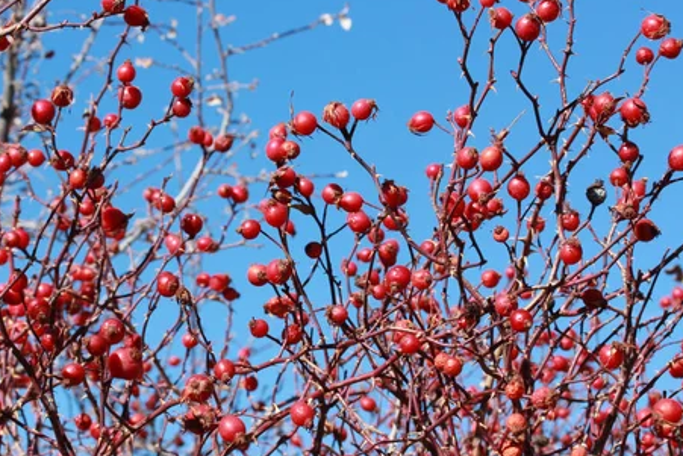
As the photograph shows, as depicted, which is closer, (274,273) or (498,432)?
(274,273)

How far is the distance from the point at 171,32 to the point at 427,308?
17.7ft

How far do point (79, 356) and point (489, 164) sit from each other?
1.28 m

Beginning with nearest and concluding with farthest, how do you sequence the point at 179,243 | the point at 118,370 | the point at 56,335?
the point at 118,370
the point at 56,335
the point at 179,243

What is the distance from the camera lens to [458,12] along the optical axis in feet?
8.03

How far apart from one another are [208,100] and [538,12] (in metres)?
4.09

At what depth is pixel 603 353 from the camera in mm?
2432

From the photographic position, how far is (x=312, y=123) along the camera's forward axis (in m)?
2.40

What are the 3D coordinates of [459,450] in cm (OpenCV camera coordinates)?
(35, 66, 258)

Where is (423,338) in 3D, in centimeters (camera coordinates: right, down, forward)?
(21, 28, 223)

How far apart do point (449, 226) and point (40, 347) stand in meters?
1.28

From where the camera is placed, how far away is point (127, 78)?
2.96 m

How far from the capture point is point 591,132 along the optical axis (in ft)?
7.87

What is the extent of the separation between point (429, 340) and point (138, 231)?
15.2 ft

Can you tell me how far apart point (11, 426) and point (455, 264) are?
213 cm

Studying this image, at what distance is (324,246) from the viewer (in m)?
2.46

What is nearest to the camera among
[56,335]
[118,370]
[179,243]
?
[118,370]

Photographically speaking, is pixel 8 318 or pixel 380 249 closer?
pixel 380 249

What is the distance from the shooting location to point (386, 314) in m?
2.28

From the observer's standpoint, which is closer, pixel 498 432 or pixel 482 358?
pixel 482 358

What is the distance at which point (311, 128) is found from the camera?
7.89ft

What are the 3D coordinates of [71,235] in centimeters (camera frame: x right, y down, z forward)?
(-87, 2, 282)

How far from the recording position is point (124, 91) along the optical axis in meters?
2.96
